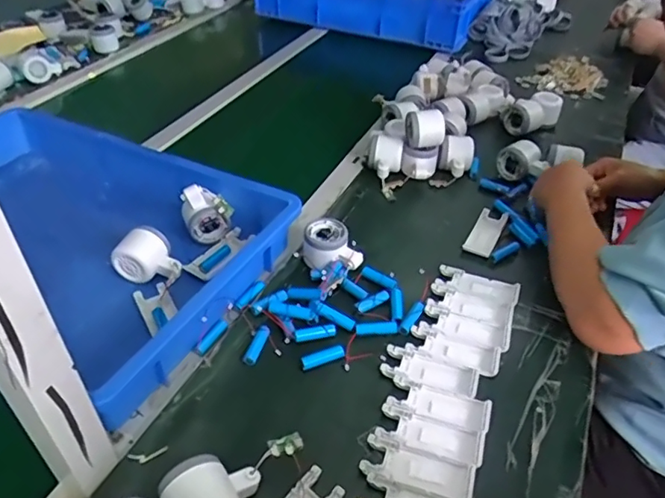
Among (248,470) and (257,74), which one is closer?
(248,470)

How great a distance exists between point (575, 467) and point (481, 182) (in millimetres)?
488

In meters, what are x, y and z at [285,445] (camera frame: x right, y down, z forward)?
(-0.043, 0.181, 0.501)

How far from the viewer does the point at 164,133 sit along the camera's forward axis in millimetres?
1649

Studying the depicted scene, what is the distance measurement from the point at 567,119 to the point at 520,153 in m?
0.270

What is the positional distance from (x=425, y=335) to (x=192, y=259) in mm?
325

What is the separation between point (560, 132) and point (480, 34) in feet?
1.791

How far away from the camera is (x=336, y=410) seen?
23.46 inches

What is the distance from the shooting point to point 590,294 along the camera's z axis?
60.1 centimetres

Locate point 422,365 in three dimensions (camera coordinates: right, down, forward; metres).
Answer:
(0.104, 0.135, 0.627)

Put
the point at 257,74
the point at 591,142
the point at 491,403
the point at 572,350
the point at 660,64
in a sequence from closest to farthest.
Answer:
the point at 491,403
the point at 572,350
the point at 591,142
the point at 660,64
the point at 257,74

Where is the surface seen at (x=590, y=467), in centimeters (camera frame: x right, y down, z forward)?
(35.0, 29.6, 73.7)

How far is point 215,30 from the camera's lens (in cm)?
172.9

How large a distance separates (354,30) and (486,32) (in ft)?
1.199

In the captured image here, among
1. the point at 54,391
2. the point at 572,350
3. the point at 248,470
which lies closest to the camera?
the point at 54,391

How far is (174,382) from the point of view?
1.982 ft

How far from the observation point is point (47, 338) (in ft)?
1.274

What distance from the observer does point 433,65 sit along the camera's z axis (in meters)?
1.189

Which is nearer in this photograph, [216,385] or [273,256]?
[216,385]

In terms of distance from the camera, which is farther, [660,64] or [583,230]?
[660,64]

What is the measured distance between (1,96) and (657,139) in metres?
1.560

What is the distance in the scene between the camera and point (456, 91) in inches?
45.50

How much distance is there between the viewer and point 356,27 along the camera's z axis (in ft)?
5.013
